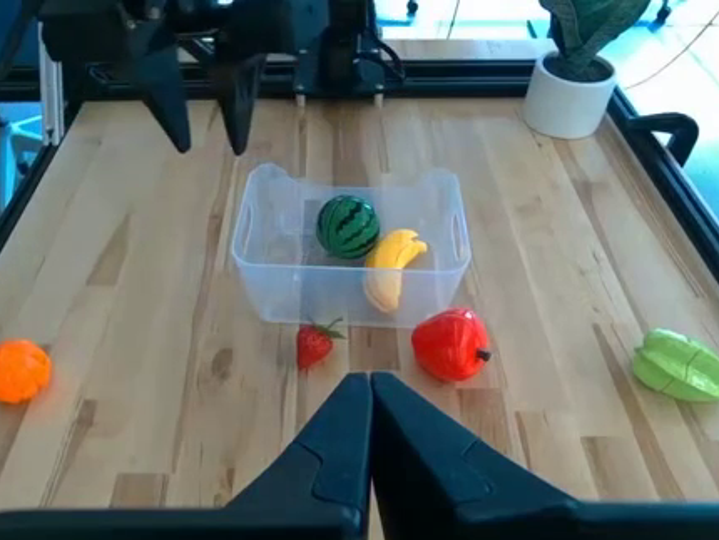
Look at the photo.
**With respect to the picture, does the yellow banana at (400, 248) head down or up to reach the red fruit at (452, 343)?**
down

**Does the red fruit at (452, 343) have a width below 2.6 centimetres? True or false?**
False.

**with the striped watermelon at (348, 223) as reference, is the red fruit at (452, 343) up or down in the image**
down

